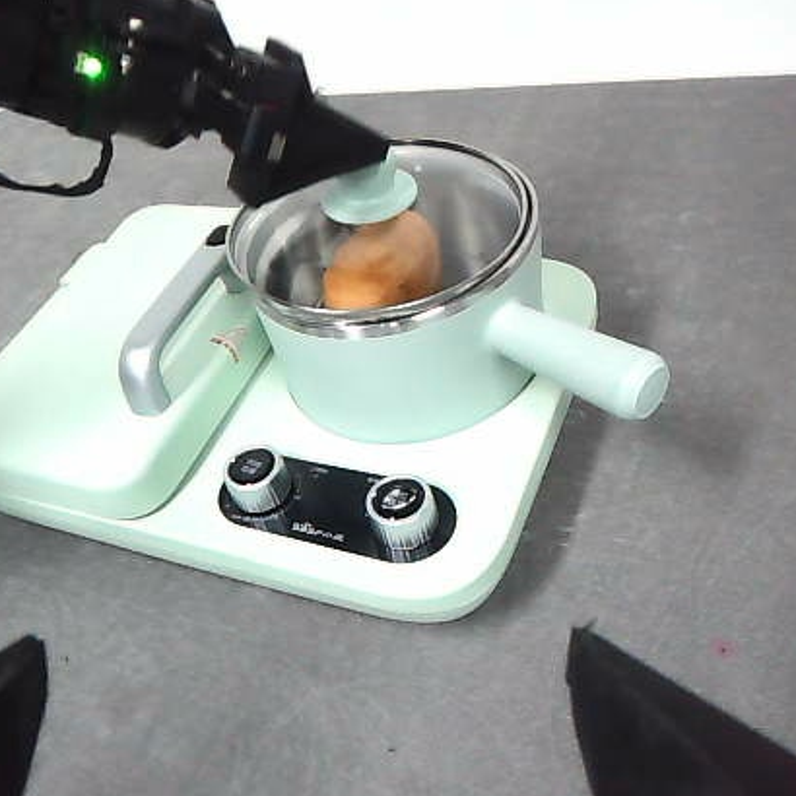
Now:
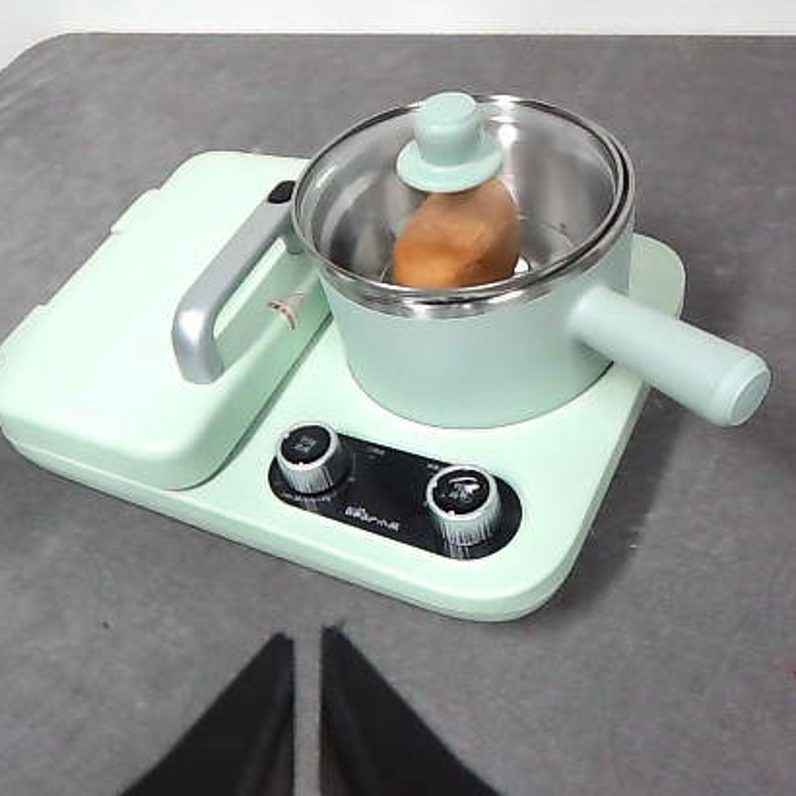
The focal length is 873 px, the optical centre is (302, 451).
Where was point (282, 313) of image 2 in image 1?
[224, 347]
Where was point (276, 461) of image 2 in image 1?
[225, 484]
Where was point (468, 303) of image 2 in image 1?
[394, 322]
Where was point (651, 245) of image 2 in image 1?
[564, 268]
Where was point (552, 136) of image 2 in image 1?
[462, 172]
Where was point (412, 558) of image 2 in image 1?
[357, 566]
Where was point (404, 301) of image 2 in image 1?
[336, 324]
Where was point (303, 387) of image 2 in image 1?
[248, 414]
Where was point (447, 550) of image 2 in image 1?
[389, 555]
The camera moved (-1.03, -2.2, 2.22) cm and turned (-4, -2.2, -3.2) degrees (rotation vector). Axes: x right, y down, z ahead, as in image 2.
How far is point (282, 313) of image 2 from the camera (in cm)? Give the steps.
Match in image 1: (224, 347)
Lens distortion: small
With the camera's turn undone = (224, 347) rotated by (4, 2.2, 3.2) degrees = (265, 282)
Disparity in y = 282 - 313 = -31 px
Pixels from centre = 282 - 451 = -169 px
Depth = (focal length * move down - pixels from centre * move ahead) / disparity = (873 * (-2.2) - (-169) * 2.22) / (-31) = (-1920.6 - (-375.18)) / (-31) = -1545.42 / (-31) = 49.9 cm
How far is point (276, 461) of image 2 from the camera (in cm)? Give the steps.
Match in image 1: (225, 484)
Lens distortion: small
With the camera's turn undone = (225, 484) rotated by (4, 2.2, 3.2) degrees = (259, 420)
Disparity in y = 420 - 461 = -41 px
Pixels from centre = 420 - 451 = -31 px
Depth = (focal length * move down - pixels from centre * move ahead) / disparity = (873 * (-2.2) - (-31) * 2.22) / (-41) = (-1920.6 - (-68.82)) / (-41) = -1851.78 / (-41) = 45.2 cm
